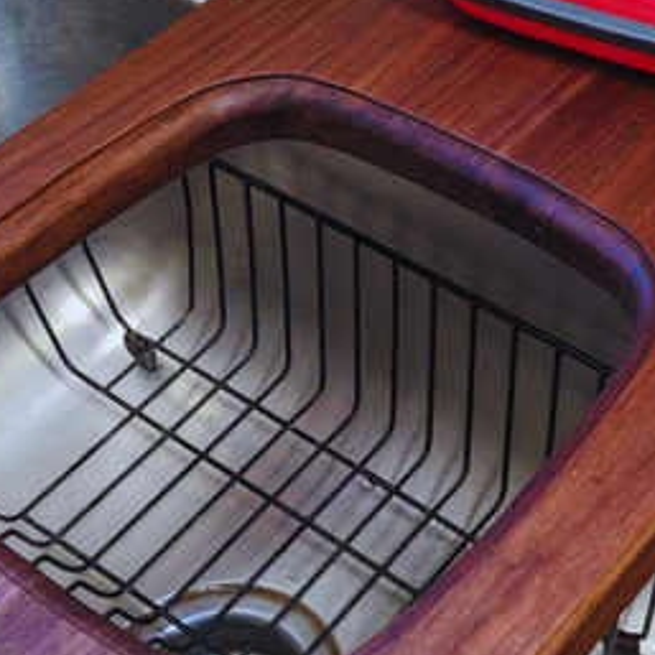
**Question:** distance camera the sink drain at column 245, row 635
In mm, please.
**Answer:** The camera is 1236 millimetres from the sink drain at column 245, row 635.

